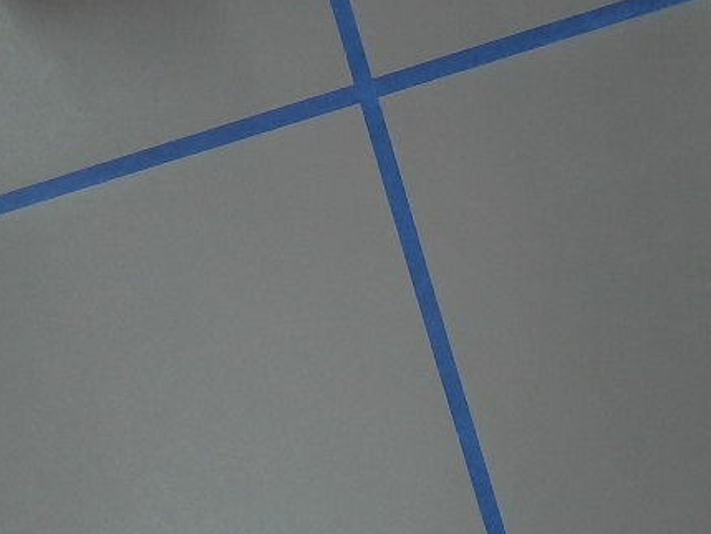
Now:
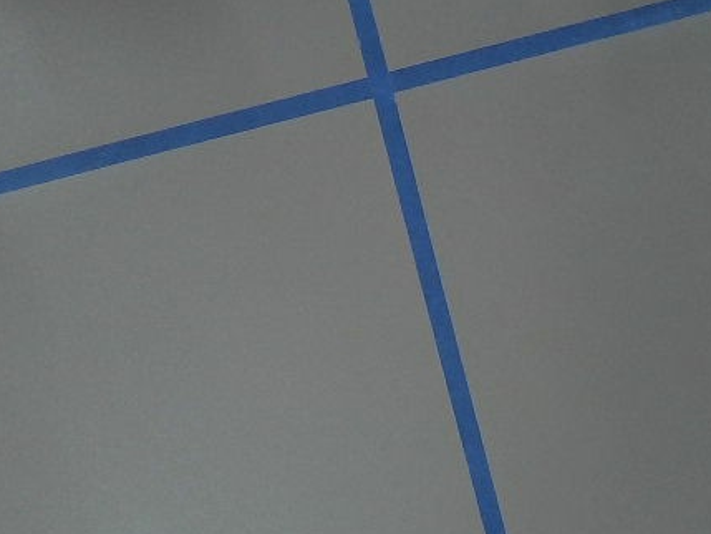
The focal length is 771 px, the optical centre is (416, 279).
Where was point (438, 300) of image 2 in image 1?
[425, 284]
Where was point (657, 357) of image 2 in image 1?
[631, 331]
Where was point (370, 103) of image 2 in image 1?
[357, 108]
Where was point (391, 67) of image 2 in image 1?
[375, 74]
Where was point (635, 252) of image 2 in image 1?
[606, 234]
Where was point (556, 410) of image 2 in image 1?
[538, 382]
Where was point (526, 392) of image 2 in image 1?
[509, 366]
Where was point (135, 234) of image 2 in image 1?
[154, 233]
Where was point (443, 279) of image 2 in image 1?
[429, 264]
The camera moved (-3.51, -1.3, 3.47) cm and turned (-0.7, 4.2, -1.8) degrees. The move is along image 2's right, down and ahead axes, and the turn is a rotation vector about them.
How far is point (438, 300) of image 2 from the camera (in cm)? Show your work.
Match in image 1: (425, 284)
Lens distortion: small
With the camera's turn undone = (425, 284) rotated by (0.7, -4.2, 1.8) degrees = (368, 274)
Disparity in x = 368 − 438 = -70 px
Pixels from centre = 368 − 416 = -48 px
Depth = (focal length × move right − pixels from centre × move ahead) ÷ disparity = (771 × (-3.51) − (-48) × 3.47) ÷ (-70) = (-2706.21 − (-166.56)) ÷ (-70) = -2539.65 ÷ (-70) = 36.3 cm
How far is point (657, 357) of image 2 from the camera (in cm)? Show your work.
Match in image 1: (631, 331)
Lens distortion: small
With the camera's turn undone = (631, 331) rotated by (0.7, -4.2, 1.8) degrees = (570, 326)
Disparity in x = 570 − 657 = -87 px
Pixels from centre = 570 − 416 = 154 px
Depth = (focal length × move right − pixels from centre × move ahead) ÷ disparity = (771 × (-3.51) − 154 × 3.47) ÷ (-87) = (-2706.21 − 534.38) ÷ (-87) = -3240.59 ÷ (-87) = 37.2 cm
